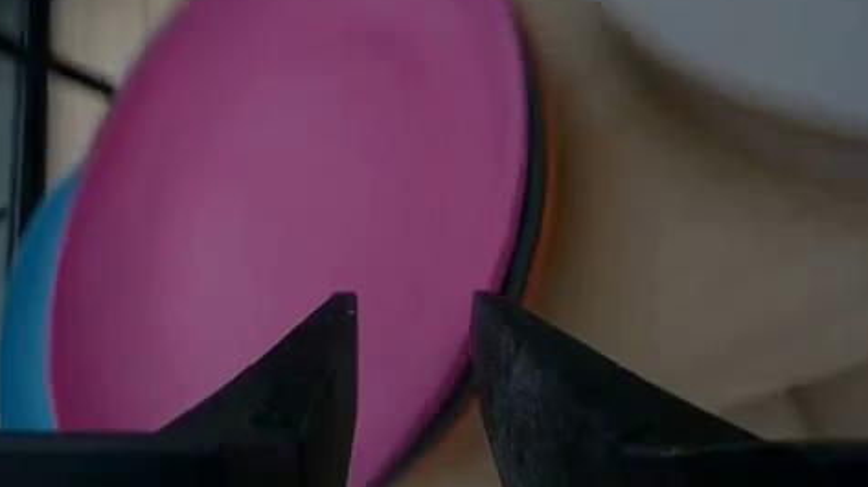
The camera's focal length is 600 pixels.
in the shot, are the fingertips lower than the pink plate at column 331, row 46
yes
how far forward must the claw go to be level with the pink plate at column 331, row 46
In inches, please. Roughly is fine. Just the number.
5
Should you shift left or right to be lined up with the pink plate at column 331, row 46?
left
